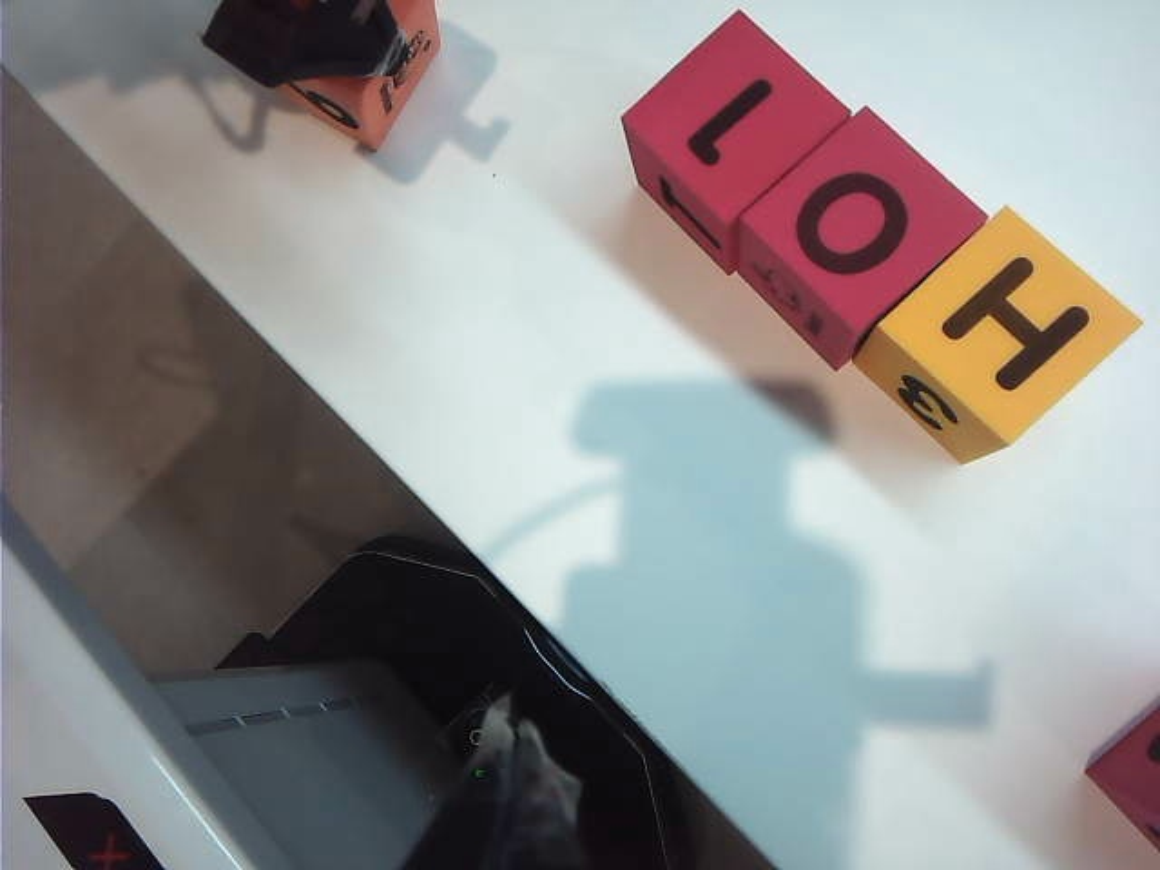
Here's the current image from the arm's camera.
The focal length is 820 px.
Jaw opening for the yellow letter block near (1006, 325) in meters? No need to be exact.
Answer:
Approximately 0.06 m.
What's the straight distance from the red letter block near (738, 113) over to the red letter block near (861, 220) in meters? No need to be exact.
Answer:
Best guess: 0.05 m.
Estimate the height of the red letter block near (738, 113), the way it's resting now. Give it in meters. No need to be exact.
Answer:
I'd say 0.05 m.
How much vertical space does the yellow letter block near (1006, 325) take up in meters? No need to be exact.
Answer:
It's 0.05 m tall.
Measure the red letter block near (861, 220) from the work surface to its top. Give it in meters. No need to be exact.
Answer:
It's 0.05 m tall.
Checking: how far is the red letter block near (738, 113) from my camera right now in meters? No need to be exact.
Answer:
0.25 m or so.
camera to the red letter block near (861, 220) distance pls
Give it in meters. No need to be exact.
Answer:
It's roughly 0.24 m from the lens.
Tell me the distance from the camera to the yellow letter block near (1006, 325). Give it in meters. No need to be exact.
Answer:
About 0.23 m from the camera.
